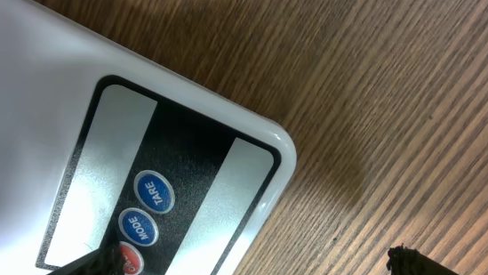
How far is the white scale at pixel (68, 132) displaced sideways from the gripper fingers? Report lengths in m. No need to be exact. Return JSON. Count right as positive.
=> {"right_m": -0.05}
